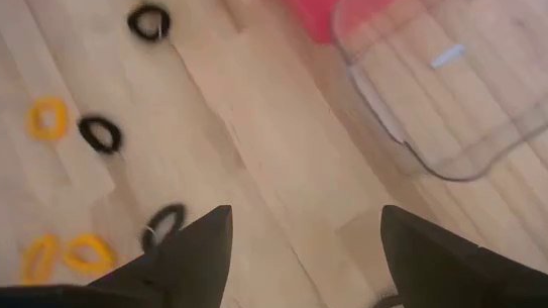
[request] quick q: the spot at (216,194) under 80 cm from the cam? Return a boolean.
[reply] true
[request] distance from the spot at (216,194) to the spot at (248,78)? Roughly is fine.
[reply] 14 cm
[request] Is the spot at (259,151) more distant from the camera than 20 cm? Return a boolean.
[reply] true
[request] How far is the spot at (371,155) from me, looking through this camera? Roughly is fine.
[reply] 35 cm
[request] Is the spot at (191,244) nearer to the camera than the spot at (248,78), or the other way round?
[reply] the spot at (191,244)
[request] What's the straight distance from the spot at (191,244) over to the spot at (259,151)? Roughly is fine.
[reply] 29 cm
